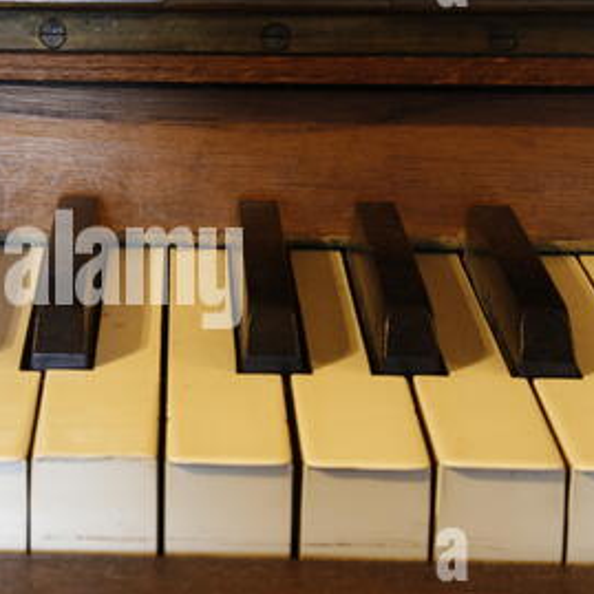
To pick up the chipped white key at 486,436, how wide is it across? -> 2.3 cm
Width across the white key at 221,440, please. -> 2.4 cm
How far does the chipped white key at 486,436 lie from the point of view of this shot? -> 49.9 cm
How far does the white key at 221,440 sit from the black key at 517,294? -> 7.8 cm
